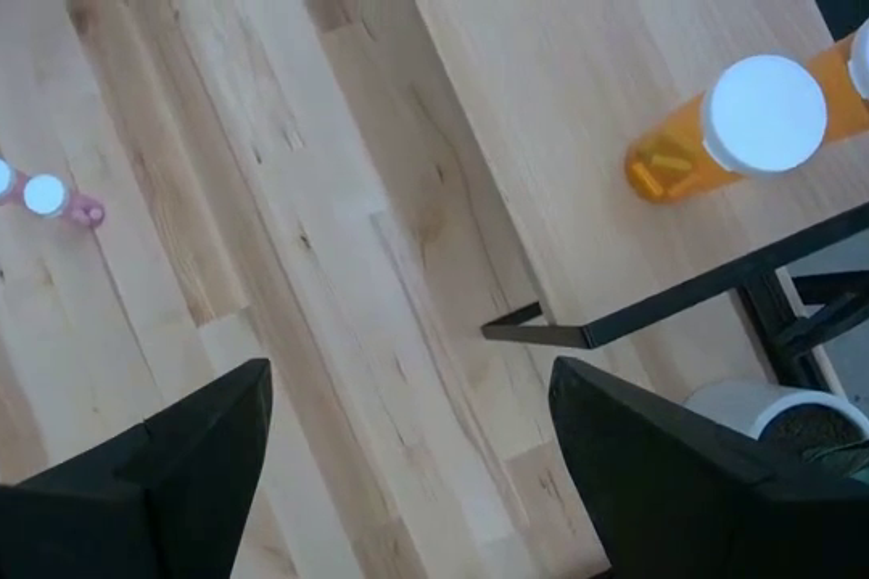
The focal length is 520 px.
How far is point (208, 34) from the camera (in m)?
0.412
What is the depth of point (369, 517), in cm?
39.1
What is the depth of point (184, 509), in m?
0.067
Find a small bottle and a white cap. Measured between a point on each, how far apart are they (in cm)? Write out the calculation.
Small bottle: pixel (742, 131), depth ≈ 19.5 cm
White cap: pixel (765, 105), depth ≈ 19.6 cm
Offset in the image plane ≈ 1.3 cm
Depth offset = 19.6 − 19.5 = 0.1 cm
Straight-line distance = √(offset in the image plane² + depth offset²) = √(1.3² + 0.1²) = 1.3 cm
